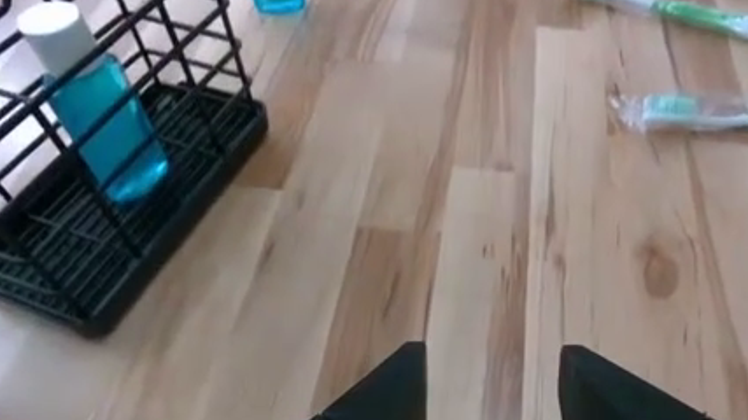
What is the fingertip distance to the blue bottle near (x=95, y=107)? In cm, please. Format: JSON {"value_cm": 21.7}
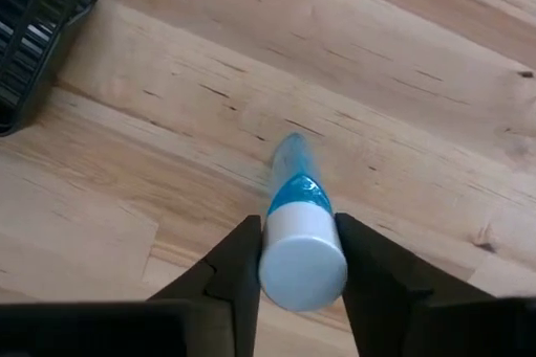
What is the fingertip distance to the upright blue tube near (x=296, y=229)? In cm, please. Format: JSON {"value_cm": 2.7}
